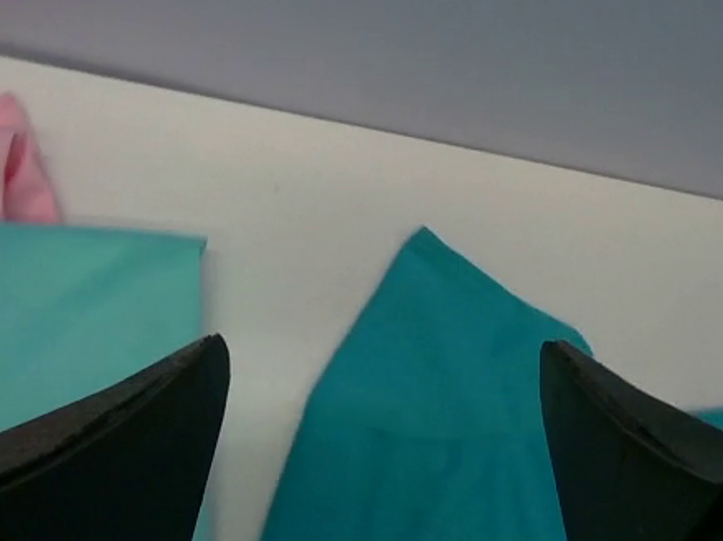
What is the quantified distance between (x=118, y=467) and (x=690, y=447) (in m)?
0.080

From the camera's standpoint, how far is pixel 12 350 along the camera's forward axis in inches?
11.78

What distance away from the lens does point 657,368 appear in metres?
0.421

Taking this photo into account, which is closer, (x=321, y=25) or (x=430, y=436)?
(x=321, y=25)

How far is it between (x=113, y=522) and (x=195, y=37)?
304 millimetres

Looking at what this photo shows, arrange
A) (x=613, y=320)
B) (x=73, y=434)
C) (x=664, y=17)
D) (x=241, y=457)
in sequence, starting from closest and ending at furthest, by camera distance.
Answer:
(x=73, y=434) → (x=664, y=17) → (x=241, y=457) → (x=613, y=320)

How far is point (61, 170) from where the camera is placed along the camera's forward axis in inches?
14.77

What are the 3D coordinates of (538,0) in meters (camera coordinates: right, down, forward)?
(0.081, -0.123, 0.290)

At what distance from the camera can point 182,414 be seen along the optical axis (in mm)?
122

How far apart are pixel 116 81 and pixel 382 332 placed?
0.217 metres

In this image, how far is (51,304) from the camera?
12.20 inches

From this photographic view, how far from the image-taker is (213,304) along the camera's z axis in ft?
1.220

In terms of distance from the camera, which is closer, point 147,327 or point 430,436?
point 147,327

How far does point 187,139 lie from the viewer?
1.296 ft

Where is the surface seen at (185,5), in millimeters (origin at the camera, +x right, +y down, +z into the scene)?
(-85, -129, 323)

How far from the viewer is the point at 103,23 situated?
1.135 ft

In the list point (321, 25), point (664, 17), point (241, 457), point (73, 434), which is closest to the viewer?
point (73, 434)

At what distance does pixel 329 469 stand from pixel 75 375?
0.455 ft

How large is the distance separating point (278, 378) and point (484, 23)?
8.53 inches

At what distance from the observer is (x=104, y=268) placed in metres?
0.322

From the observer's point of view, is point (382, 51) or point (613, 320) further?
point (613, 320)

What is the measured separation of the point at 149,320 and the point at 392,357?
0.137 metres

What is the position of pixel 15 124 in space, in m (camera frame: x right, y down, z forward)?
(-0.191, -0.081, 0.371)
